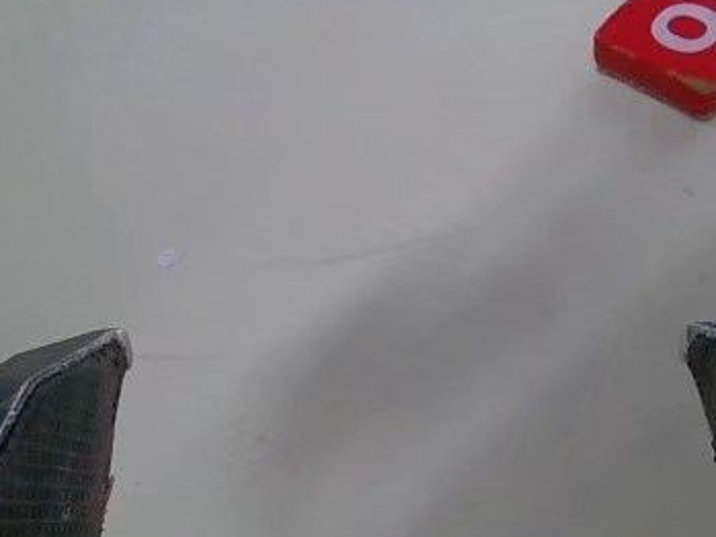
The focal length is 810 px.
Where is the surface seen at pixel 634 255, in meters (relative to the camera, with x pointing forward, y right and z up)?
(0.161, 0.055, 0.003)

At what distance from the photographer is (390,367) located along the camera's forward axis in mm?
161

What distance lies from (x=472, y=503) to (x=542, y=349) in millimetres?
33

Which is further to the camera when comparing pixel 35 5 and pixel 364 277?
pixel 35 5

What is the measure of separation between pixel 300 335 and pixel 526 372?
0.048m

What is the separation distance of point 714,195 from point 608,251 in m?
0.024

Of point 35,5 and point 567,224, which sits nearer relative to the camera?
point 567,224

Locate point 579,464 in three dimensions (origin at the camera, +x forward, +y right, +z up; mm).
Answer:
(139, 38, -34)

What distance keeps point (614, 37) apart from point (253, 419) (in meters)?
0.114

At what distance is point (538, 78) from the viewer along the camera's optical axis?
7.41 inches

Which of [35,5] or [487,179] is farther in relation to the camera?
[35,5]

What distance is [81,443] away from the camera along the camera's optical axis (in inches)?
3.24

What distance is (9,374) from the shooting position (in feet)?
0.252

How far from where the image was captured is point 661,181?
0.550ft

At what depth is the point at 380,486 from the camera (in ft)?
0.487

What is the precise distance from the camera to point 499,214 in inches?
6.81

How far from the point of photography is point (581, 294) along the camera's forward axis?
0.522 ft

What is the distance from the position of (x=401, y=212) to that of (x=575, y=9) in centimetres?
6.7

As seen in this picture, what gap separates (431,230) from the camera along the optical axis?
0.175 m

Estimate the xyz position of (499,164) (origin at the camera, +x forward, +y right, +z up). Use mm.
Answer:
(179, 31, 23)

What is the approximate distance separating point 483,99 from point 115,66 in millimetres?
104
